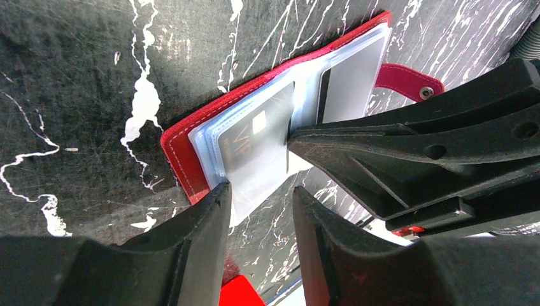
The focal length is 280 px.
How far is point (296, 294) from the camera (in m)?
0.625
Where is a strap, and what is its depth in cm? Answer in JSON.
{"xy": [400, 79], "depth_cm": 18.5}
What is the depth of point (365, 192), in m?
0.176
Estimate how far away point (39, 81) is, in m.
0.078
